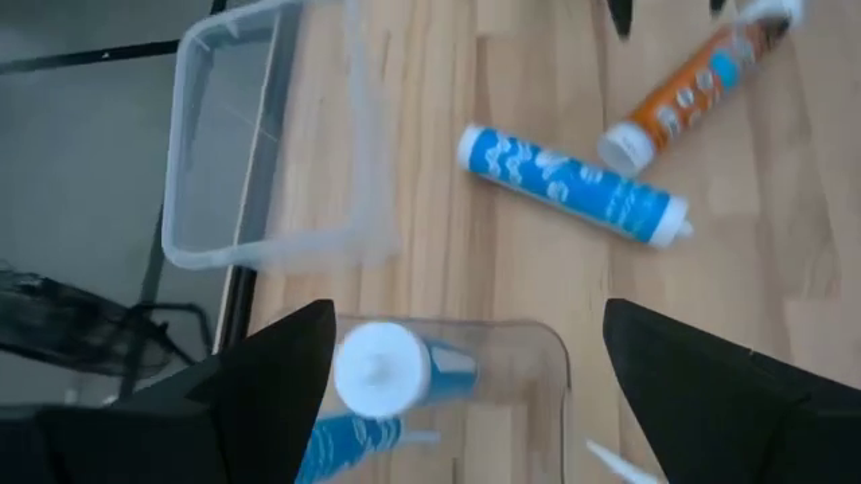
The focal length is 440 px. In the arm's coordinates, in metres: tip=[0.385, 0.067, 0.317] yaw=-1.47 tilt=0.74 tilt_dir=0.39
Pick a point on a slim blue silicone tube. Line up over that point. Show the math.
Slim blue silicone tube: at (620, 203)
Going straight down, the gripper lands at: (536, 384)
Error right in the image ≈ 0.088 m
Error up in the image ≈ 0.149 m
Image right, in the arm's axes = (cos(yaw), sin(yaw)) = (cos(-1.47), sin(-1.47)) = (0.101, -0.995)
Image up, in the arm's axes = (-sin(yaw), cos(yaw)) = (0.995, 0.101)
Move = error right × image right + error up × image up = 0.088 × (0.101, -0.995) + 0.149 × (0.995, 0.101) = (0.157, -0.073) m
Goal = tip + move = (0.385, 0.067) + (0.157, -0.073) = (0.542, -0.006) m
Length of the move = √(0.157² + (-0.073)²) = 0.173 m
Lined up already (within 0.02 m)? 0.173 ≥ 0.02, so no
